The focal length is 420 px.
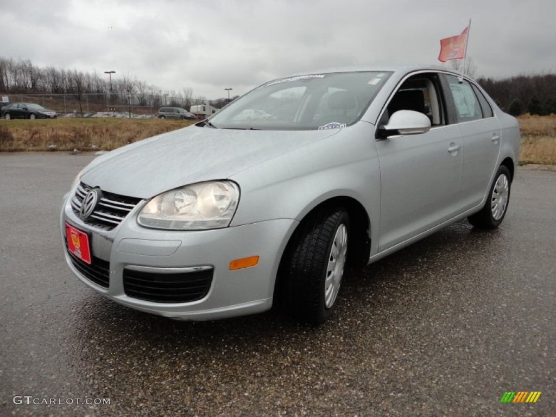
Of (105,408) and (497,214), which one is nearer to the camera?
(105,408)

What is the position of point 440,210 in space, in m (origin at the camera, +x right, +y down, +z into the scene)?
(1.25, 0.02, 3.26)

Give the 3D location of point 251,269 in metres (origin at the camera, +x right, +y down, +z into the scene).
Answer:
(-0.13, 0.28, 1.98)

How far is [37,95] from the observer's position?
37.9m

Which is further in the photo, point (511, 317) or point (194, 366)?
point (511, 317)

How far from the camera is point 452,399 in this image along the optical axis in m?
1.83

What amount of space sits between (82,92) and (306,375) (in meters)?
46.8

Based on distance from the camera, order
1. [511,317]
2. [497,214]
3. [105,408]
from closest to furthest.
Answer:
[105,408] → [511,317] → [497,214]

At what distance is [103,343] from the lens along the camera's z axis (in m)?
2.27

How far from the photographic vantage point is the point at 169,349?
7.23 ft

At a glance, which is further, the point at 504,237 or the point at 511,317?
the point at 504,237

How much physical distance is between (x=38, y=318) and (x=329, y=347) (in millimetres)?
1736

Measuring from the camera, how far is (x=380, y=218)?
8.63 ft

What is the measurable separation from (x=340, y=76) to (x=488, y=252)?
1997 mm

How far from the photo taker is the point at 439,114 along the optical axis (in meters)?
3.37

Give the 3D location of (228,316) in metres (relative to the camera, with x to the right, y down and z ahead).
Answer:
(-0.24, 0.52, 2.03)

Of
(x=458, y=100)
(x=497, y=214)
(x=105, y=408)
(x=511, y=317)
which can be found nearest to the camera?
(x=105, y=408)

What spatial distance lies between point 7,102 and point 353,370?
41166mm

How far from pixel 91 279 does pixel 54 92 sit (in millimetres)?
73201

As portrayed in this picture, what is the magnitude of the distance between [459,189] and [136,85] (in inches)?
2583

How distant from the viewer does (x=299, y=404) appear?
1.81 meters

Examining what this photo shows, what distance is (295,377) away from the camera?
1986 millimetres

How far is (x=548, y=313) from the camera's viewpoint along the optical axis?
8.51 feet
